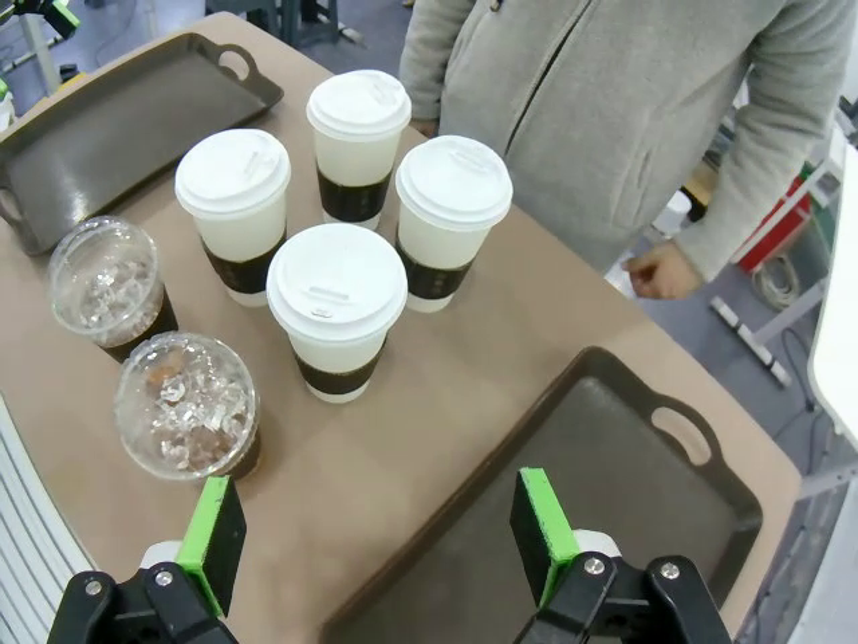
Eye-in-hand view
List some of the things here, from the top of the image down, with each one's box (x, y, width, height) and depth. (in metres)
1. brown serving tray: [0, 34, 283, 221]; 0.499 m
2. white paper coffee cup: [307, 70, 105, 159]; 0.362 m
3. white paper coffee cup: [176, 129, 115, 177]; 0.311 m
4. white paper coffee cup: [395, 136, 117, 177]; 0.340 m
5. red box: [737, 177, 75, 97]; 1.686 m
6. clear plastic iced cup: [48, 217, 130, 145]; 0.264 m
7. white paper coffee cup: [267, 224, 141, 178]; 0.287 m
8. clear plastic iced cup: [114, 331, 147, 151]; 0.247 m
9. brown serving tray: [323, 347, 438, 297]; 0.371 m

